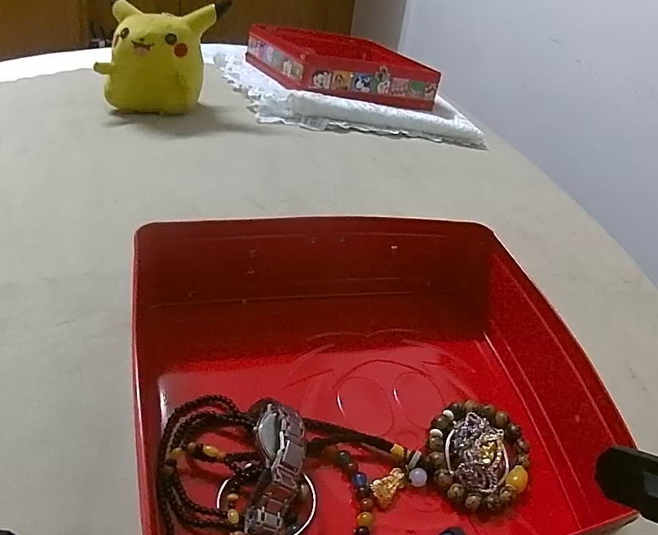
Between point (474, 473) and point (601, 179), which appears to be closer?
point (474, 473)

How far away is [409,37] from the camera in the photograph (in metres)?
2.06

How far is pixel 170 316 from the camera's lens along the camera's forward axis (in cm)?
31.1

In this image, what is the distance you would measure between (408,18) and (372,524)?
7.373 ft

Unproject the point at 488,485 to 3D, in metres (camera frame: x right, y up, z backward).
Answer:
(0.095, -0.115, -0.253)

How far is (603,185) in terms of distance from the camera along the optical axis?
1212mm

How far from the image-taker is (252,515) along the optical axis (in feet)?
0.69

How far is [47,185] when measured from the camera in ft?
1.43

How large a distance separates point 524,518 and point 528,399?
0.09m

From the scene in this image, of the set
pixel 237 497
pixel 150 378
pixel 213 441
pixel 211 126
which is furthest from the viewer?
pixel 211 126

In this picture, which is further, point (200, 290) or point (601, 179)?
point (601, 179)

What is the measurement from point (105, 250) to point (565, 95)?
54.54 inches

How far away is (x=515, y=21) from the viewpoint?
1.44 m

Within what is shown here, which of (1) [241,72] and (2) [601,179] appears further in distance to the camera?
(2) [601,179]

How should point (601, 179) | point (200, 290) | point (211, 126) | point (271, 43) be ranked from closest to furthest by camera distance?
point (200, 290), point (211, 126), point (271, 43), point (601, 179)

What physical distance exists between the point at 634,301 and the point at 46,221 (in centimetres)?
60.0

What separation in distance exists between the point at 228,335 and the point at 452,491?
16.7cm

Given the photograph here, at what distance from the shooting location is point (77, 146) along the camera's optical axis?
51.4cm

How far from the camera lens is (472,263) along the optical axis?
36.7 cm

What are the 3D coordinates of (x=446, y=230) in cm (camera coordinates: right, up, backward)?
(8.4, 2.9, -35.3)

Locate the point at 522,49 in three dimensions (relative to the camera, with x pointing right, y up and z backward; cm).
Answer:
(64.3, 73.1, -143.9)

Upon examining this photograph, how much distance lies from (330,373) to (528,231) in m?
0.35

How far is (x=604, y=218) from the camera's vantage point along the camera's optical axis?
122.2cm
